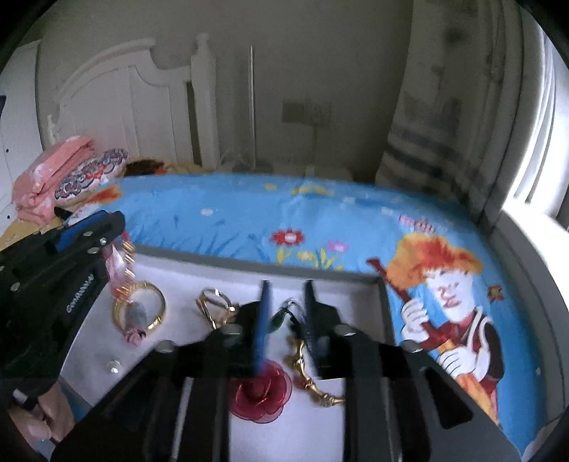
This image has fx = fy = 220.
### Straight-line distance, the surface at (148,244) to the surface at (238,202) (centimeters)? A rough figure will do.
Best guess: 15 centimeters.

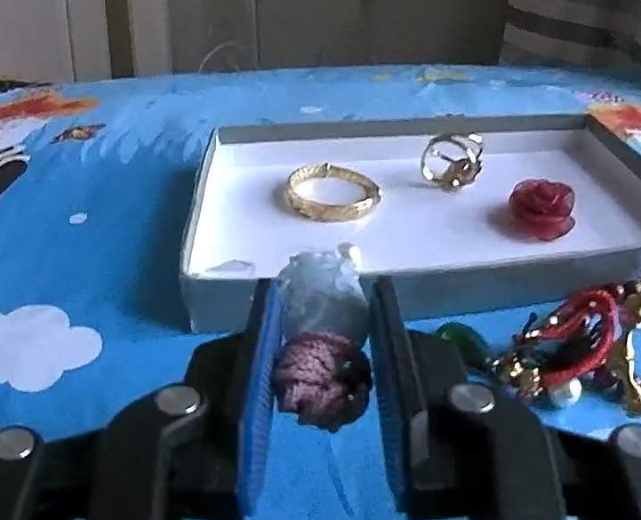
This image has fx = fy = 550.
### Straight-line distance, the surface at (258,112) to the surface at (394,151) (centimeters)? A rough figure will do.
Best guess: 15 centimeters.

